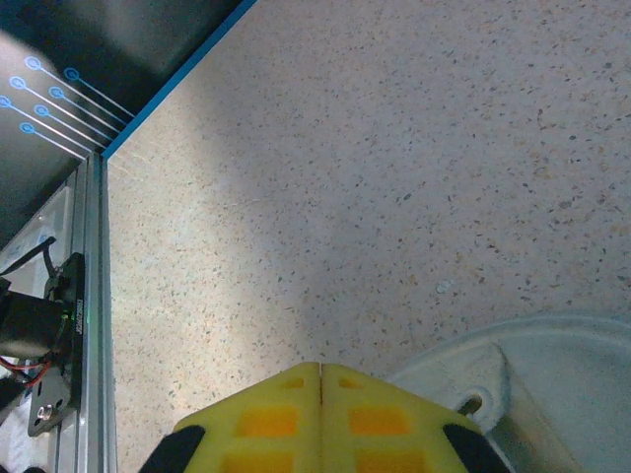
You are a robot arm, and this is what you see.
Question: How far does point column 165, row 69 lie from the point of view of this shot? Use centimeters.
Answer: Looks like 57.3 cm.

Question: Okay, how far behind point column 356, row 361 does point column 21, row 271 sit? Use centimeters.
Answer: Around 36.6 cm, I think.

Question: Find the depth of point column 394, row 300. Use centimeters.
Answer: Close to 22.0 cm.

Question: What's the camera depth reading for point column 445, row 222? Use centimeters.
Answer: 22.2 cm.

Question: What distance separates point column 165, row 69 from point column 40, row 85? Use centimeters.
Answer: Around 16.6 cm, point to point.

Question: How far does the camera sit from point column 423, row 334? Use centimeters.
Answer: Roughly 20.4 cm from the viewpoint.

